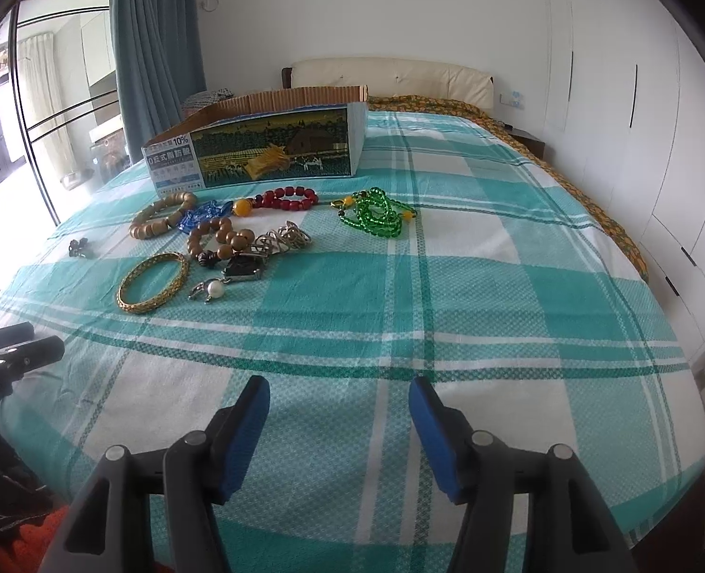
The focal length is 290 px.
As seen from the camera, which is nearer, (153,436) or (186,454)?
(186,454)

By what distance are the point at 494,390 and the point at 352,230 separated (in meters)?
0.156

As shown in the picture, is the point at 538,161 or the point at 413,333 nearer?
the point at 413,333

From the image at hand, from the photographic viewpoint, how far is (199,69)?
73.06 inches

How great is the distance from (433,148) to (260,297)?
1.193ft

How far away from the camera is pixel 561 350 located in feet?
0.437

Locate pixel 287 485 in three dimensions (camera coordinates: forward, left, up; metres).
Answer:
(0.093, 0.025, -0.078)

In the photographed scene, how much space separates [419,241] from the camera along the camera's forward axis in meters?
0.213

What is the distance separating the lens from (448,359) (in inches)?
5.40

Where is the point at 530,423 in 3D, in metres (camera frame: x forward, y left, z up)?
(0.106, -0.084, -0.062)

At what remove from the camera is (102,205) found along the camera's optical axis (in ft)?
1.180

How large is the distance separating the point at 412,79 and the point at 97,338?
2.474 m

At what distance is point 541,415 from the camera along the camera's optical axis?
0.108 m

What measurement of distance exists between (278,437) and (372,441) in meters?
0.040

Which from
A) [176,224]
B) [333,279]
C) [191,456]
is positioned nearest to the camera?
[191,456]

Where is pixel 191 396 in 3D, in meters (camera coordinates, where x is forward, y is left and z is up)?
(0.122, 0.080, -0.054)

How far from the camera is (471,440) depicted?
0.230ft

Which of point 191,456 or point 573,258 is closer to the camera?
point 191,456

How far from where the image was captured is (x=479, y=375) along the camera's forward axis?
128 millimetres

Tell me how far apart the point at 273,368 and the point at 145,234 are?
21.8 centimetres

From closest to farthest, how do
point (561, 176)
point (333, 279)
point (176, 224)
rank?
point (333, 279)
point (176, 224)
point (561, 176)

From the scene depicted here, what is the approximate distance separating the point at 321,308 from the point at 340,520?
0.112m

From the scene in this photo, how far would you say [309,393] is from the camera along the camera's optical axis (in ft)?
0.410
